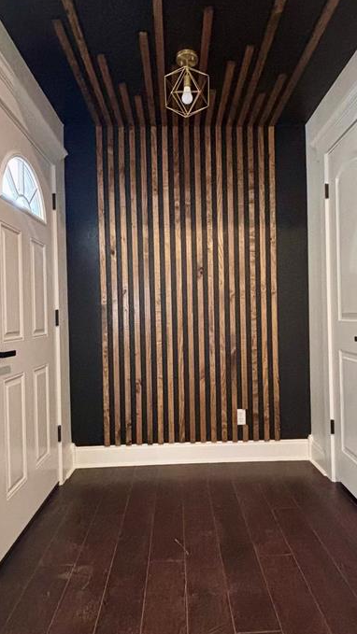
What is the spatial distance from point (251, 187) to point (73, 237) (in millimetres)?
1353

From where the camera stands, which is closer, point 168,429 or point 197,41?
point 197,41

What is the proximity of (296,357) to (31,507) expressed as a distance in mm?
2005

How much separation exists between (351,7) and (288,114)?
106 cm

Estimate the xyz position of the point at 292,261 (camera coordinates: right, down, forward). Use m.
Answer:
(0.85, -0.41, 3.17)

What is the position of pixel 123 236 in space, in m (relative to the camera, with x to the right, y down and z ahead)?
(-0.39, -0.58, 3.12)

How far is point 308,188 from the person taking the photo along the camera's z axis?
3.11 m

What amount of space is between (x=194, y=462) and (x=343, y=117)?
8.02ft

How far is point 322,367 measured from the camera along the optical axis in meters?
2.89

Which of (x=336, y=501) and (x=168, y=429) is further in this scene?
(x=168, y=429)

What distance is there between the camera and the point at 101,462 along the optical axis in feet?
10.3

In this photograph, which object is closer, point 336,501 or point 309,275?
point 336,501

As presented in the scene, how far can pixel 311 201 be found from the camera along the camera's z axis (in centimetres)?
305

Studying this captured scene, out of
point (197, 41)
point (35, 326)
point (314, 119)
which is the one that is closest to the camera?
point (197, 41)

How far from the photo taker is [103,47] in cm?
216

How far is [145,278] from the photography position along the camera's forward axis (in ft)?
10.3

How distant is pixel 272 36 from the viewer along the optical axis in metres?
2.06

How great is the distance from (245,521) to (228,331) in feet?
4.34

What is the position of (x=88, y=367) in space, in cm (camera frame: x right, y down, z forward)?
(-66, 37, 316)

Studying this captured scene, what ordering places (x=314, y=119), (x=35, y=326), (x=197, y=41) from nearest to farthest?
1. (x=197, y=41)
2. (x=35, y=326)
3. (x=314, y=119)

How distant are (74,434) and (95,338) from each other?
2.36ft

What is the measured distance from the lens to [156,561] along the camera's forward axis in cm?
192

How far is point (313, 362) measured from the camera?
308cm
